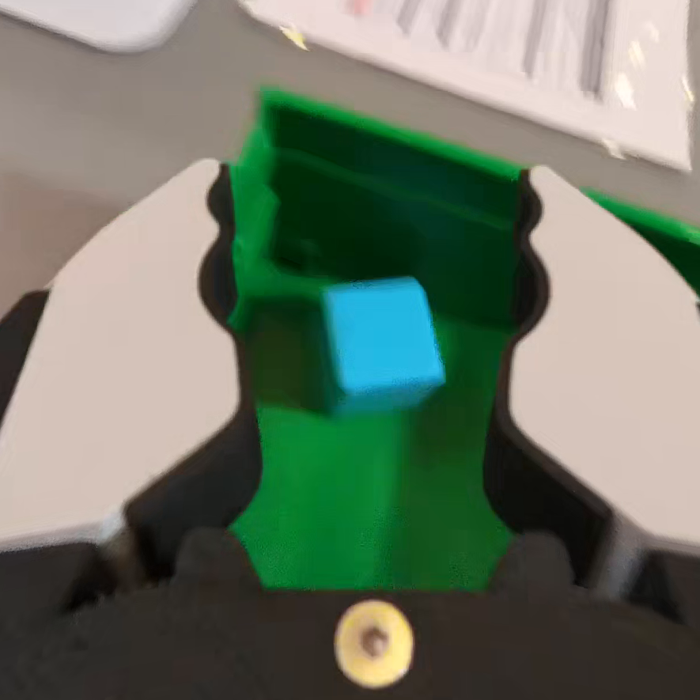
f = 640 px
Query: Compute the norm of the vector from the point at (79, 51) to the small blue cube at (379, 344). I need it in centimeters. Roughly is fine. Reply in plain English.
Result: About 24 cm.
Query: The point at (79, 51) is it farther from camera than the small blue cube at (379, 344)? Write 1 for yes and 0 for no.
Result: 1
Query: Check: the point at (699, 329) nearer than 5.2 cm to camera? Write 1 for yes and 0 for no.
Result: 0
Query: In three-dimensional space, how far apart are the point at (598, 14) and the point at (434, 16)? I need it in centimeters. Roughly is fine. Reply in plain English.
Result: Just about 12 cm.
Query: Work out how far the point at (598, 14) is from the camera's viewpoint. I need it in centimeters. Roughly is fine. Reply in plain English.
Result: 40 cm from the camera.
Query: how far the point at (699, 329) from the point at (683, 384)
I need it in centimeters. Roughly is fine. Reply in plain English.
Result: approx 1 cm
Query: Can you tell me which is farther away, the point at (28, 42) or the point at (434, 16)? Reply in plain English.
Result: The point at (434, 16) is deeper.
